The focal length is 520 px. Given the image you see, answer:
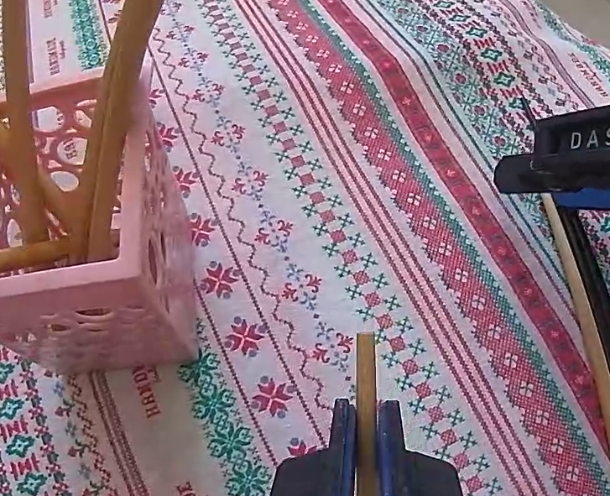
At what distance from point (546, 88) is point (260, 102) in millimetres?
174

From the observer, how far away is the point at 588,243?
23.1 centimetres

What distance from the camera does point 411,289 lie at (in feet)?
0.736

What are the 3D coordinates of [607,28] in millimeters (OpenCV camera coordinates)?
(499, -390, 715)

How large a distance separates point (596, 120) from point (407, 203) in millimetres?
111

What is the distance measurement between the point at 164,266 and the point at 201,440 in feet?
0.255

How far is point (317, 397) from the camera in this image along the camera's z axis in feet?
0.671

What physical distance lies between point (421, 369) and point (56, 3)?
1.142 ft

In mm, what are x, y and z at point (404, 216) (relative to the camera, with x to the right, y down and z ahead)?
(46, -15, 239)

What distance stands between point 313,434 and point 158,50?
0.230 metres

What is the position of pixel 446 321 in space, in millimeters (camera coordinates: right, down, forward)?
(61, 32, 217)

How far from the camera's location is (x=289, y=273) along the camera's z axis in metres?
0.229

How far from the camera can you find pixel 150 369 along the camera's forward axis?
0.695 ft

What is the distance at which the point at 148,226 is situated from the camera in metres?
0.142

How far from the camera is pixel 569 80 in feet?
0.953

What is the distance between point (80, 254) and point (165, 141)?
0.106 metres

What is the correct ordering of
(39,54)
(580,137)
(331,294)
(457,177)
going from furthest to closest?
(39,54) → (457,177) → (331,294) → (580,137)

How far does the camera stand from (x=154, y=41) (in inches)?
11.40

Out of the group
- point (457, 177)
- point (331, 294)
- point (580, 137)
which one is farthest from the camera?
point (457, 177)

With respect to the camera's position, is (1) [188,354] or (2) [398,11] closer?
(1) [188,354]

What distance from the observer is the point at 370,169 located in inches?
9.97

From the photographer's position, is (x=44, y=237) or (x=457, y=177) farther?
(x=457, y=177)
